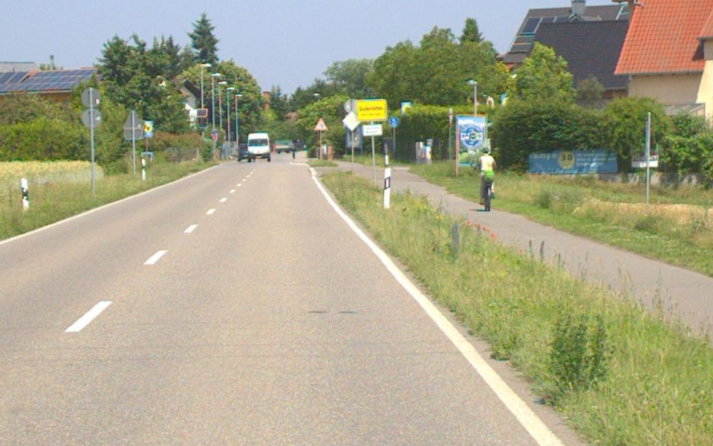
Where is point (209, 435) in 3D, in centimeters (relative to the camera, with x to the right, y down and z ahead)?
(-77, 111, 1336)

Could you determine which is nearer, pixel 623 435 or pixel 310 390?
pixel 623 435

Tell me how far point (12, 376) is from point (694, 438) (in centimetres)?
599

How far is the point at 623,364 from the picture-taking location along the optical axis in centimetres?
1583

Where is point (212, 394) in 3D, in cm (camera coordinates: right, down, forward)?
(-87, 104, 1550)

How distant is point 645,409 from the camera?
12964mm

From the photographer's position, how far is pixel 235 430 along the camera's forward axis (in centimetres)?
1366

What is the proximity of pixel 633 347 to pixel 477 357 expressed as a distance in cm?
118

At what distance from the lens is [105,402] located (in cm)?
1502

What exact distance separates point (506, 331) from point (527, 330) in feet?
4.63

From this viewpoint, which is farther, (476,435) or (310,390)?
(310,390)

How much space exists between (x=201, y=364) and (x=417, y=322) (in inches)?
179

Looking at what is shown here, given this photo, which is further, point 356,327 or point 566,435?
point 356,327

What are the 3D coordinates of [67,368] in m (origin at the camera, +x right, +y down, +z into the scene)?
(-1.97, 0.98, 17.33)

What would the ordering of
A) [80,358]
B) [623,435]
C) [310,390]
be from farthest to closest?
[80,358] > [310,390] > [623,435]

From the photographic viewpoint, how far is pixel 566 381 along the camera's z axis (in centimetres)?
1570

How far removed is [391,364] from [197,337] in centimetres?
264

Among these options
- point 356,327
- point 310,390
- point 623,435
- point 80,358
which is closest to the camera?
point 623,435

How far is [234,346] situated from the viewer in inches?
746

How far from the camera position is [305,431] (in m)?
13.6

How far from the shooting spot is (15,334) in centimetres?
2077

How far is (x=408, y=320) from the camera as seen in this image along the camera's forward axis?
22.2m

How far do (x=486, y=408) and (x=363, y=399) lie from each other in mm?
896
